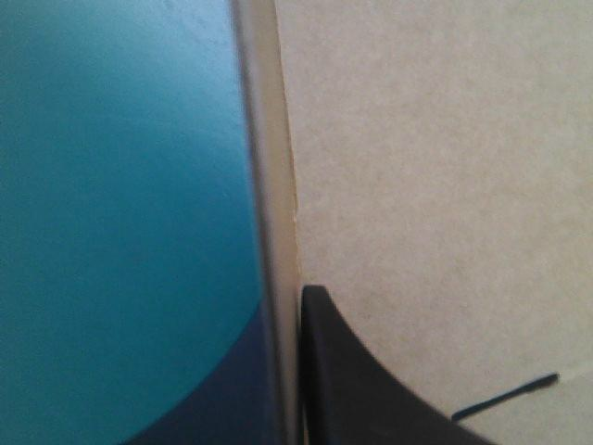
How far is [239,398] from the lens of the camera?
7.0cm

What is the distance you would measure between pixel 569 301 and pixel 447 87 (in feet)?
0.447

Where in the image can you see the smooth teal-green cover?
[121, 185]

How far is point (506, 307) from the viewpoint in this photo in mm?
259

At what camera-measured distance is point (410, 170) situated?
26.9 centimetres

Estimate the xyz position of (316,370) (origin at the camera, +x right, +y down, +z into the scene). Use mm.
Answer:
(4, 30, 82)

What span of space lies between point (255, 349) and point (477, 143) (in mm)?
218

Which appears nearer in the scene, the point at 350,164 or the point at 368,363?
the point at 368,363

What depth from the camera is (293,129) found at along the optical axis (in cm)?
28.2

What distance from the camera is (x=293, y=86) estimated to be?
281 mm

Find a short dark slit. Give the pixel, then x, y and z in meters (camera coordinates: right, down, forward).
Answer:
[505, 394], at (0.119, 0.110, 0.260)

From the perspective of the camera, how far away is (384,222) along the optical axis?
27.1 cm

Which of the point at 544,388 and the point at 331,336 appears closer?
the point at 331,336

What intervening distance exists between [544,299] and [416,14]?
0.580 feet

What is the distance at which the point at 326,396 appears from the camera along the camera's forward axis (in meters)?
0.071

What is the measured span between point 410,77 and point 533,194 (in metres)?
0.095

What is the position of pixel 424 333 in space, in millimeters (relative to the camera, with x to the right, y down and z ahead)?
(77, 78, 267)

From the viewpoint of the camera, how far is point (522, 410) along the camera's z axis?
25.7cm

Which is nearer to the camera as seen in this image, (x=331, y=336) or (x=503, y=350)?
(x=331, y=336)
